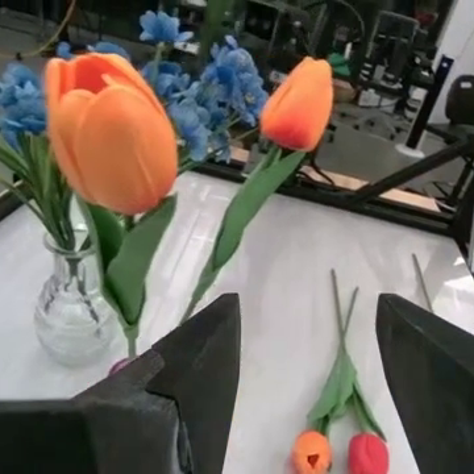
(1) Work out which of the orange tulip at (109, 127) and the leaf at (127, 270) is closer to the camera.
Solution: orange tulip
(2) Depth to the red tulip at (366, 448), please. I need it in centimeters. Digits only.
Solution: 38.5
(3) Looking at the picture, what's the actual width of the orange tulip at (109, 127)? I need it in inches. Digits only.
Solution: 1.2
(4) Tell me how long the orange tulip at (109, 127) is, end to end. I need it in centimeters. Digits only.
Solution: 4.4
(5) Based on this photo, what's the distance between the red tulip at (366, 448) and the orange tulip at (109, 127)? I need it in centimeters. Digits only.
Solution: 37.6
